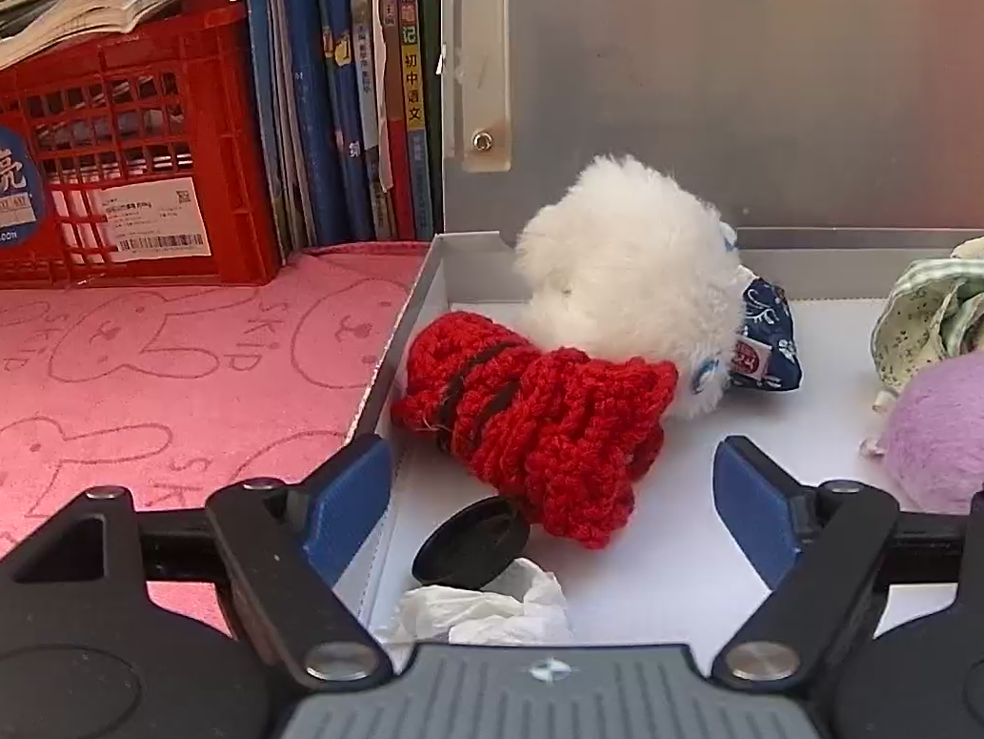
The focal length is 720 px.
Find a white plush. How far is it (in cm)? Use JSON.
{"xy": [632, 265], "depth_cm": 21.3}
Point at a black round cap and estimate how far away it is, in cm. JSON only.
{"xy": [469, 542], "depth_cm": 17.2}
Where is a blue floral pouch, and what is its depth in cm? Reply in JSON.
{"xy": [768, 338], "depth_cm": 23.8}
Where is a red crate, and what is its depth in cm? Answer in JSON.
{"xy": [49, 170], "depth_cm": 31.1}
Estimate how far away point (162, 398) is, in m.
0.252
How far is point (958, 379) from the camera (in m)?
0.191
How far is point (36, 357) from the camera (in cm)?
27.5
